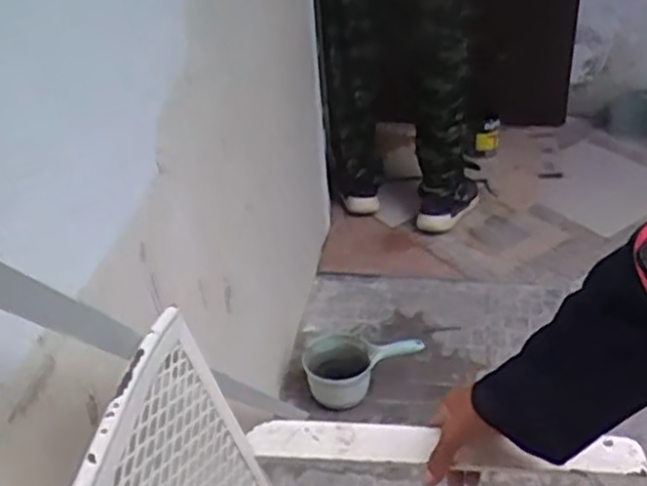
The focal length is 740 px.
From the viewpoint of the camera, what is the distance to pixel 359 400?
1.479m

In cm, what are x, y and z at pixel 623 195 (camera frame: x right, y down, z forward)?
(83.0, -13.1, 204.9)

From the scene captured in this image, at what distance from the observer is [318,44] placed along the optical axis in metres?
1.726

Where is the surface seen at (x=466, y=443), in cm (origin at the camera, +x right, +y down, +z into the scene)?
(13.4, 18.8, 70.0)

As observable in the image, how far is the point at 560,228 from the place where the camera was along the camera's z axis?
73.82 inches

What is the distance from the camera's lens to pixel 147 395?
592 mm

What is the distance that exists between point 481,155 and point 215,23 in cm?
130.1

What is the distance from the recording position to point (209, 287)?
1079mm

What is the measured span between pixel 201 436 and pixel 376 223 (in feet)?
4.514

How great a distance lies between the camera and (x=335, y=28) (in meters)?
1.743

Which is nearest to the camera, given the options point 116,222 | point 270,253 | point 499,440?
point 499,440

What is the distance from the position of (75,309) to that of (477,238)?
1.540 metres

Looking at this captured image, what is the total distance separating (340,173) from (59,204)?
3.881 ft

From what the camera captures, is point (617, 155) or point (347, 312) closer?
point (347, 312)

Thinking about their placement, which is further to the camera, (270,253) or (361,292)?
(361,292)

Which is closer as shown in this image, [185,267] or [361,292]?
[185,267]

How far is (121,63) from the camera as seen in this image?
0.746 meters

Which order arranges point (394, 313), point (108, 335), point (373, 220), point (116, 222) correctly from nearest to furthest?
point (108, 335)
point (116, 222)
point (394, 313)
point (373, 220)

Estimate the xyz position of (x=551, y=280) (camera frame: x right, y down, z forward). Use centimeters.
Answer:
(51.4, 8.4, 166.9)

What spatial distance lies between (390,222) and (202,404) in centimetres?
135.9

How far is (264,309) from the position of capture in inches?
52.80

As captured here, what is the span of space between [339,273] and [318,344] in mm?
369

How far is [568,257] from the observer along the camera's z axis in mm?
1715
